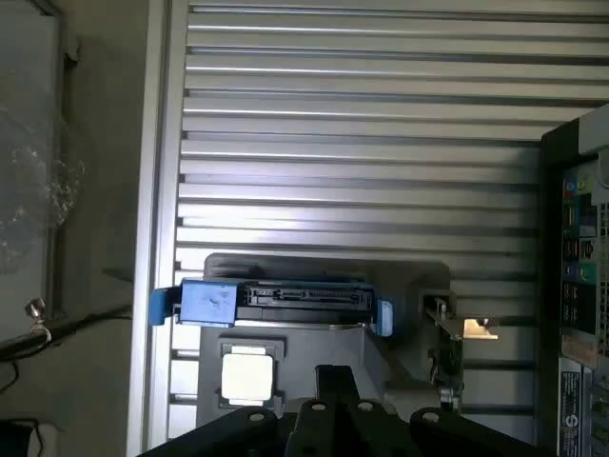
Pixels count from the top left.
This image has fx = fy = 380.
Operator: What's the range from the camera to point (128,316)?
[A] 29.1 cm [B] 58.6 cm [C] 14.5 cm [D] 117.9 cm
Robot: D
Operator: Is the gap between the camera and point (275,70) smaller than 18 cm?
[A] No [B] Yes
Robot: A
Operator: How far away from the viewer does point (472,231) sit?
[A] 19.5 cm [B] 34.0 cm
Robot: B
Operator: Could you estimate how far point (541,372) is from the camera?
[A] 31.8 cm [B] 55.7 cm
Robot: A
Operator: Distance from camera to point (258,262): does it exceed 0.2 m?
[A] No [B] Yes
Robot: B
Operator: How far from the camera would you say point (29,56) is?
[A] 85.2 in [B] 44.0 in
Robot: B
